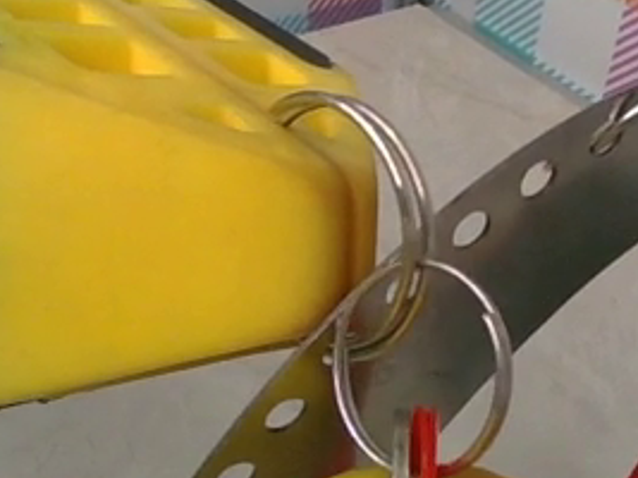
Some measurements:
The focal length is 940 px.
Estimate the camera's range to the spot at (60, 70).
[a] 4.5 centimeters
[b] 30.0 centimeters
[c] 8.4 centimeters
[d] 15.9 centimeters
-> [c] 8.4 centimeters
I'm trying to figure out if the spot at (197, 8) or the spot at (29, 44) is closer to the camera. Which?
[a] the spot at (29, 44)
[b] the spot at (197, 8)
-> [a] the spot at (29, 44)
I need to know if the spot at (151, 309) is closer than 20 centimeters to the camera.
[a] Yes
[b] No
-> [a] Yes
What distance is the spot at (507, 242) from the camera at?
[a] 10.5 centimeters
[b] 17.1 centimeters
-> [a] 10.5 centimeters
